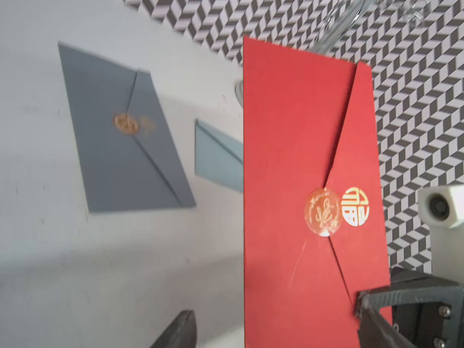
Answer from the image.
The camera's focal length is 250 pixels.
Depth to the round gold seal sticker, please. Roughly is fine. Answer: 173 millimeters.
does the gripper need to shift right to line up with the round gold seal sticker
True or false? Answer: True.
